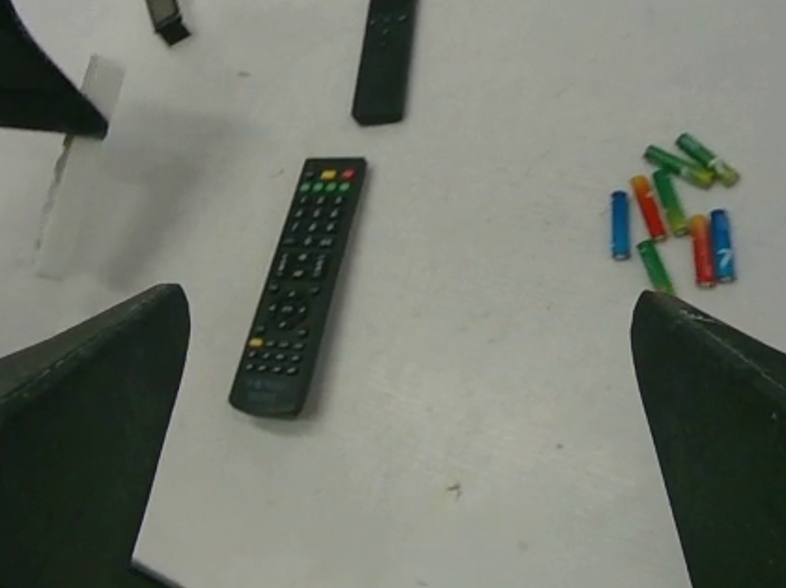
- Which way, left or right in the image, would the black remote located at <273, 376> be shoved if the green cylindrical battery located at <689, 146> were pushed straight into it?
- left
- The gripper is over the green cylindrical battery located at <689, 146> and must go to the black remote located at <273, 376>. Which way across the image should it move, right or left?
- left
